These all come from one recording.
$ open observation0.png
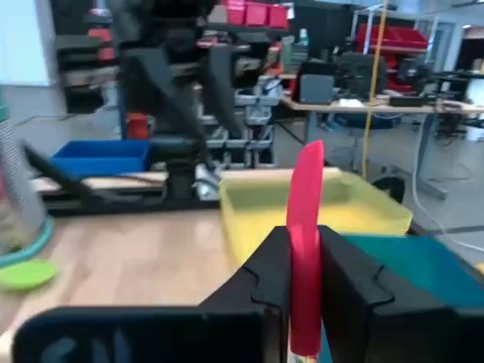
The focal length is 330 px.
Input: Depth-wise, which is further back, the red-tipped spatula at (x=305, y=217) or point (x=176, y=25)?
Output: point (x=176, y=25)
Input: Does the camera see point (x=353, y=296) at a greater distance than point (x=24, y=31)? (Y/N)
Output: N
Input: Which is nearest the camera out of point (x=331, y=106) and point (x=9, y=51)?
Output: point (x=331, y=106)
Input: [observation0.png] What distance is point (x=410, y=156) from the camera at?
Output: 3378 millimetres
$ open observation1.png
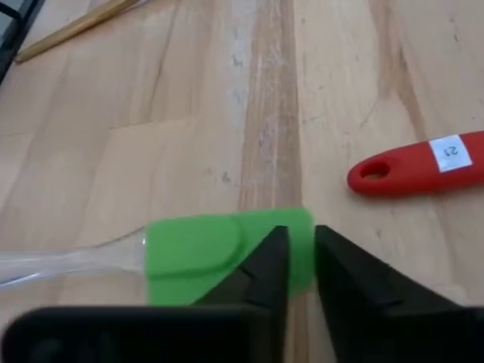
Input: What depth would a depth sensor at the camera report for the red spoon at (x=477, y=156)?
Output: 92 millimetres
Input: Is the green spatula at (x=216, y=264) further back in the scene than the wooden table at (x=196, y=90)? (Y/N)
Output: N
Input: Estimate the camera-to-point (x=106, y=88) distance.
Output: 170 millimetres
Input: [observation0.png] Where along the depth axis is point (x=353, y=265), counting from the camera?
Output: 73 millimetres
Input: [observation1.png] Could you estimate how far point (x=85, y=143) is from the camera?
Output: 156 millimetres
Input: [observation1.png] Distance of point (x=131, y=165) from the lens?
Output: 140 millimetres
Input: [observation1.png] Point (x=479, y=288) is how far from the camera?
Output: 79 millimetres
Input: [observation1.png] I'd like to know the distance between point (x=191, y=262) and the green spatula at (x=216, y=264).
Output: 8 millimetres
